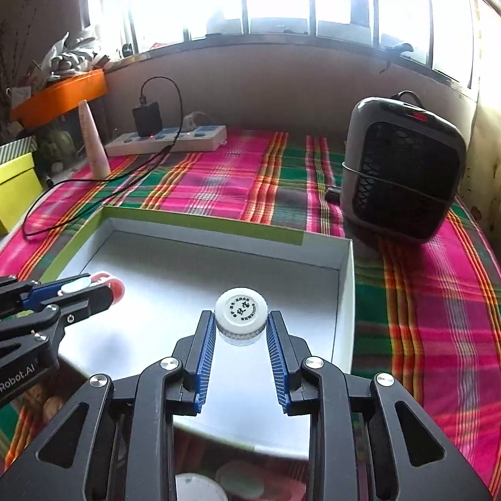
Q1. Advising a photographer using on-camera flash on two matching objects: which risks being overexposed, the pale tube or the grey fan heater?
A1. The grey fan heater.

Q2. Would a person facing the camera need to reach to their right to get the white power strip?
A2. Yes.

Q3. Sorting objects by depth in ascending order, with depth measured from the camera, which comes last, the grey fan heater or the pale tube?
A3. The pale tube.

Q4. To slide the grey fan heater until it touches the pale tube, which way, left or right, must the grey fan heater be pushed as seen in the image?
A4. Left.

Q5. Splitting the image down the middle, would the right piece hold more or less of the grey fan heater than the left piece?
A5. More.

